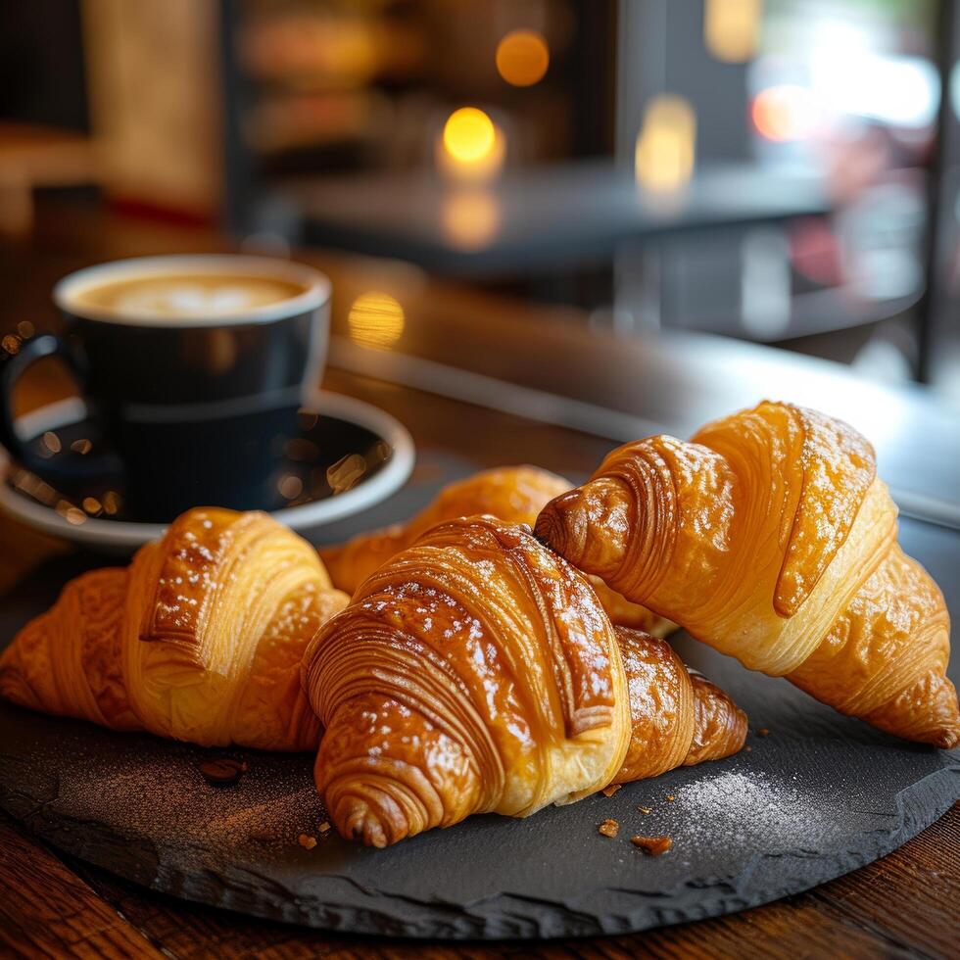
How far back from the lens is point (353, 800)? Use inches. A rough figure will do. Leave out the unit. 21
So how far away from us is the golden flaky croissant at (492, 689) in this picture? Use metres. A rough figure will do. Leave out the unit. 0.55
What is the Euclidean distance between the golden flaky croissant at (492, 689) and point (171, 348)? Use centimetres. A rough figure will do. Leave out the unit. 28
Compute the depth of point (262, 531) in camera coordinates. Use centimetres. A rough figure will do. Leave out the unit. 63
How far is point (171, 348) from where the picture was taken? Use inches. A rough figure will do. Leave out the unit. 31
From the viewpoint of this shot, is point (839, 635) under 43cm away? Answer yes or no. no
